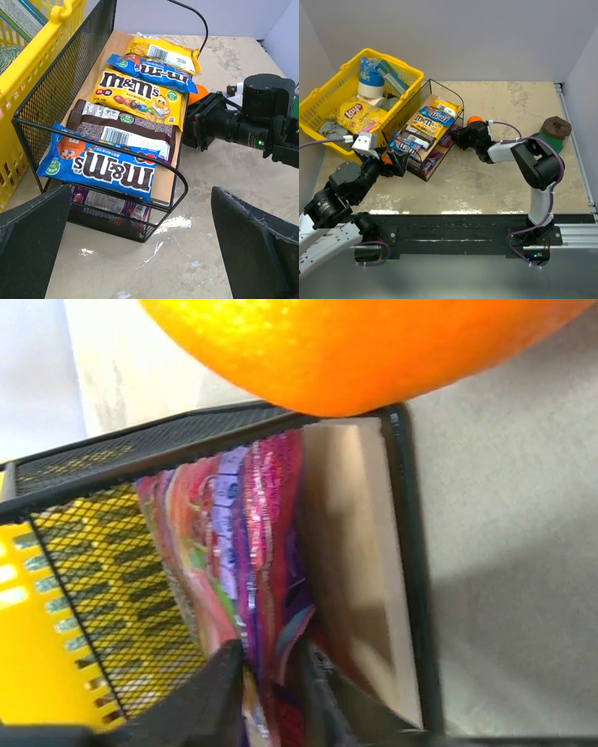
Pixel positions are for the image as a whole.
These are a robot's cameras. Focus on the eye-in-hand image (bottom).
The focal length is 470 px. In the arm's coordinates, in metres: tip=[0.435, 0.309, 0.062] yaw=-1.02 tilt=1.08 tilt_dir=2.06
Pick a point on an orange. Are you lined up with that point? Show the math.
Orange: at (361, 347)
Going straight down, the gripper lands at: (348, 615)
Gap right in the image ≈ 0.038 m
Gap up in the image ≈ 0.104 m
Image right, in the arm's axes = (cos(yaw), sin(yaw)) = (cos(-1.02), sin(-1.02)) = (0.523, -0.852)
Image up, in the arm's axes = (-sin(yaw), cos(yaw)) = (0.852, 0.523)
Move = gap right · image right + gap up · image up = 0.038 · (0.523, -0.852) + 0.104 · (0.852, 0.523) = (0.108, 0.022) m
New position = tip + move = (0.435, 0.309) + (0.108, 0.022) = (0.543, 0.331) m
Length of the move = √(0.108² + 0.022²) = 0.110 m
Lined up (within 0.02 m)? 0.110 ≥ 0.02, so no
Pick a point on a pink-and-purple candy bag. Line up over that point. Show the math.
Pink-and-purple candy bag: at (248, 538)
Going straight down, the gripper lands at: (348, 615)
Gap right in the image ≈ -0.007 m
Gap up in the image ≈ 0.041 m
Image right, in the arm's axes = (cos(yaw), sin(yaw)) = (cos(-1.02), sin(-1.02)) = (0.523, -0.852)
Image up, in the arm's axes = (-sin(yaw), cos(yaw)) = (0.852, 0.523)
Move = gap right · image right + gap up · image up = -0.007 · (0.523, -0.852) + 0.041 · (0.852, 0.523) = (0.031, 0.027) m
New position = tip + move = (0.435, 0.309) + (0.031, 0.027) = (0.466, 0.336) m
Length of the move = √(0.031² + 0.027²) = 0.041 m
Lined up before moving (within 0.02 m)? 0.041 ≥ 0.02, so no
